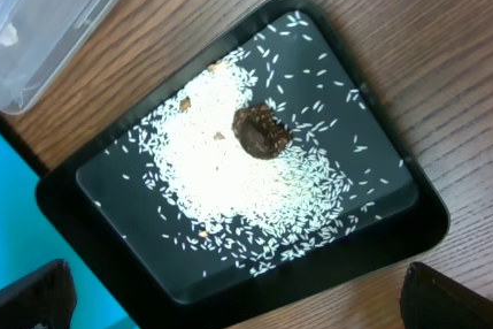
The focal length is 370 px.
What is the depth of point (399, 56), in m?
0.24
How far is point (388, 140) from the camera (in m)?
0.26
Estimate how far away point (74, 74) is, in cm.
30.5
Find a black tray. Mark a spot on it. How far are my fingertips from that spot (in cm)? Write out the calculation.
Where the fingertips would meet: at (234, 281), depth ~ 9.5 cm
Black tray: at (182, 301), depth ~ 36.0 cm
Ahead = object depth - fingertip depth = 36.0 - 9.5 = 26.5 cm
Right of the fingertips ~ -5.2 cm
Down from the fingertips ~ 11.7 cm
Total distance = sqrt(ahead**2 + right**2 + down**2) = sqrt(26.5**2 + (-5.2)**2 + 11.7**2) = 29.4 cm
